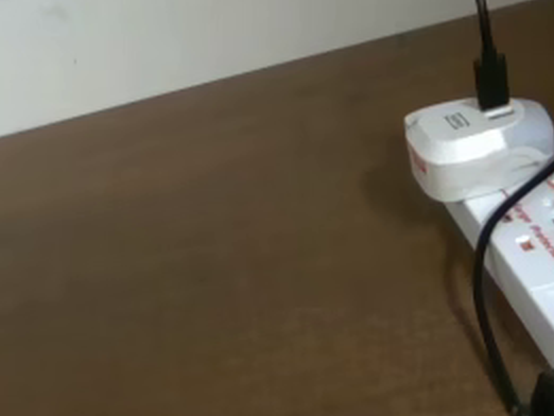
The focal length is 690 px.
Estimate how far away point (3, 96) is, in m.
0.624
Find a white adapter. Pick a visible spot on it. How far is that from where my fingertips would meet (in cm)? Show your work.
Where the fingertips would meet: at (200, 397), depth ≈ 9.5 cm
White adapter: at (478, 153), depth ≈ 34.4 cm
Ahead = object depth − fingertip depth = 34.4 − 9.5 = 24.9 cm
Right of the fingertips ≈ 13.9 cm
Down from the fingertips ≈ -3.0 cm
Total distance = √(ahead² + right² + down²) = √(24.9² + 13.9² + (-3.0)²) = 28.7 cm
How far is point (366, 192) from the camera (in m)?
0.427
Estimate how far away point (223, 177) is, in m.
0.483
